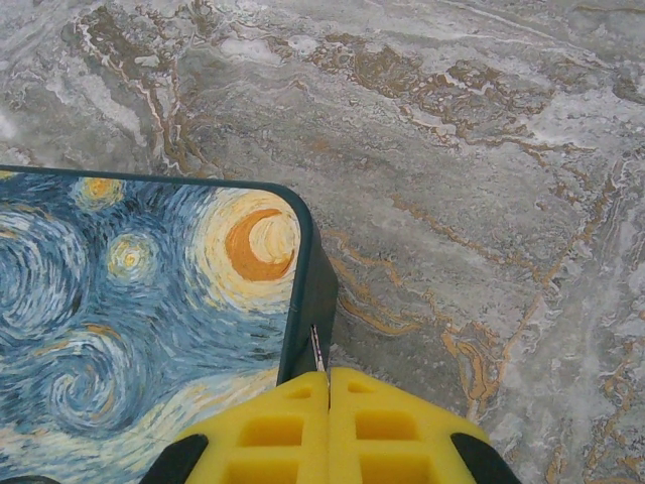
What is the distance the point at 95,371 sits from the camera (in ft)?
0.322

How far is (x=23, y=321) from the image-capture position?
10.4 cm

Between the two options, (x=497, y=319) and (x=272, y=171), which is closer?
(x=497, y=319)

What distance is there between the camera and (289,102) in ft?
0.676

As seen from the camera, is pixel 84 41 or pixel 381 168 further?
pixel 84 41

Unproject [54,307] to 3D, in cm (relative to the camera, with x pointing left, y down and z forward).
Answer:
(7.2, 1.7, 10.4)

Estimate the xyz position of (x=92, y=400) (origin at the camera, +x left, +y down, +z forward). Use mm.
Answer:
(57, 39, 96)

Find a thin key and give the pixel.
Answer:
(317, 355)

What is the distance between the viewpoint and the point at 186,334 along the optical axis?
0.097m

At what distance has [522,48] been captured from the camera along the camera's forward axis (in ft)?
0.638

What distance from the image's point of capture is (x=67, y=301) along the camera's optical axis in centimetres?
10.4

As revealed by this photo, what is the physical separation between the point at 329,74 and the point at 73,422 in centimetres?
18.6

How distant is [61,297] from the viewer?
104mm

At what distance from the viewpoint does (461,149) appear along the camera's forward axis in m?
0.183

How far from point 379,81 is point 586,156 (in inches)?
4.05

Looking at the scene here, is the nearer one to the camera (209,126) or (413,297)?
(413,297)

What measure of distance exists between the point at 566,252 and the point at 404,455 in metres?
0.140

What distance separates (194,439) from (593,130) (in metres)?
0.200
